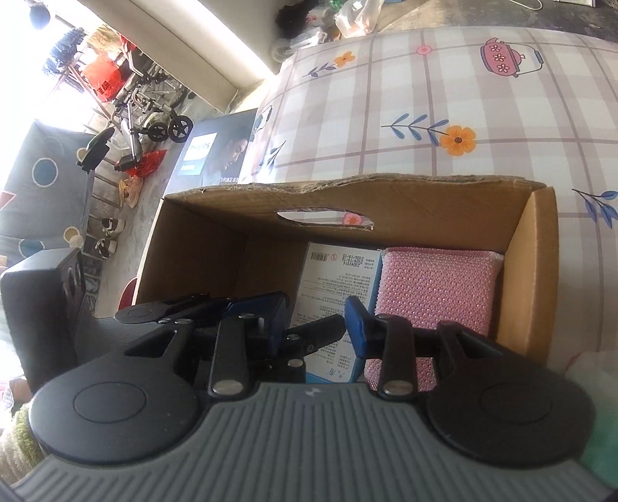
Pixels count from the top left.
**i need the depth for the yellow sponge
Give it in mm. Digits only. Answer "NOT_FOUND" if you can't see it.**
NOT_FOUND

**What is the depth value of the spot at pixel (x=388, y=92) in mm? Digits only.**
324

**Could you check if the spot at pixel (x=303, y=132) is closer to the camera than 300mm? (Y/N)**
N

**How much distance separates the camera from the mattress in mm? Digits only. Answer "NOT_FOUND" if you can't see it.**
NOT_FOUND

**The pink sponge closer than 370mm to the lens? (Y/N)
Answer "NOT_FOUND" if you can't see it.**
Y

